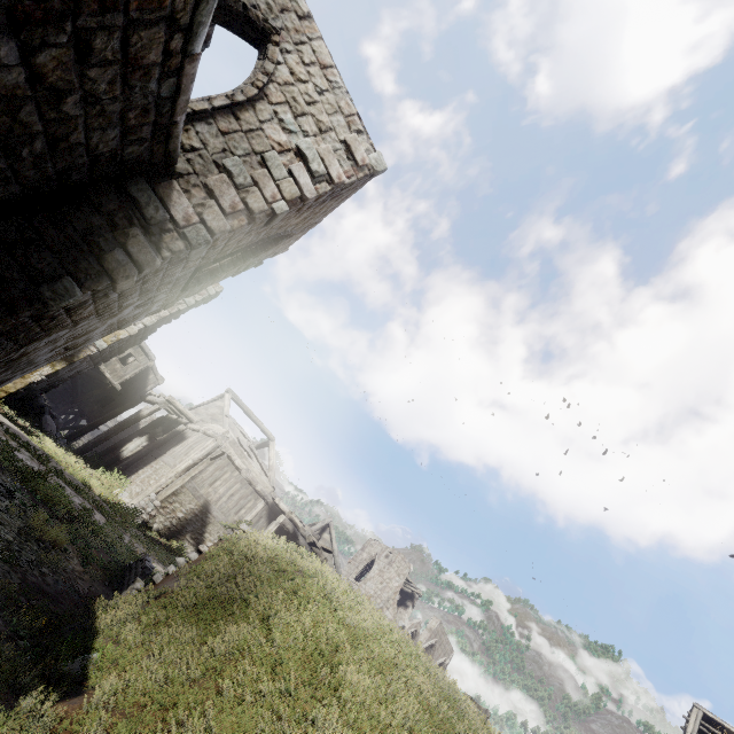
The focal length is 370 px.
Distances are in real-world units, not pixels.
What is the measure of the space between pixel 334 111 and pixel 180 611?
9786 millimetres

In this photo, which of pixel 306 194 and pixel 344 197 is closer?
pixel 306 194

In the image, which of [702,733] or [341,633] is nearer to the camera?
[341,633]

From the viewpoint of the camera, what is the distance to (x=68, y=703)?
3848 mm

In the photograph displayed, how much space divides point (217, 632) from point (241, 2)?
10606mm

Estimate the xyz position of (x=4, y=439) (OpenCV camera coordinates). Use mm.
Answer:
(-10447, 2096, 10562)

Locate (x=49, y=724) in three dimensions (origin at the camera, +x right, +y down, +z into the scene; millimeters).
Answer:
(-3085, 3475, 3570)

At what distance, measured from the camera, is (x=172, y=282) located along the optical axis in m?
8.12

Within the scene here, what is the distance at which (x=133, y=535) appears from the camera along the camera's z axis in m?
13.6

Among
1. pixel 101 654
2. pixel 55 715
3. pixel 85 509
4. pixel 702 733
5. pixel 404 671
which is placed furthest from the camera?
pixel 702 733

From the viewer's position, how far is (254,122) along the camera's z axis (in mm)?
6922

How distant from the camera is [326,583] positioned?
22.0ft

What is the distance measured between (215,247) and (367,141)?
4.34 meters

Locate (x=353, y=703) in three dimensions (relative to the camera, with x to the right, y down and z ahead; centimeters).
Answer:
(-14, 368, 402)

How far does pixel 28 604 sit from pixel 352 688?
5.55m

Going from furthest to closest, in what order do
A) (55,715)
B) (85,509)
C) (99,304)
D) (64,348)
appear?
(85,509), (64,348), (99,304), (55,715)

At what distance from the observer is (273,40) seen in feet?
23.6

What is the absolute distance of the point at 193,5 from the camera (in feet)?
11.3

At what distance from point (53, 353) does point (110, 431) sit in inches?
564

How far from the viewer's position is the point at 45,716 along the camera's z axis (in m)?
3.45

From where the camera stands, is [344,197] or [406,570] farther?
[406,570]

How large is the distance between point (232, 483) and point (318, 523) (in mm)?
11116

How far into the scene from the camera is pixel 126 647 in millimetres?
4836
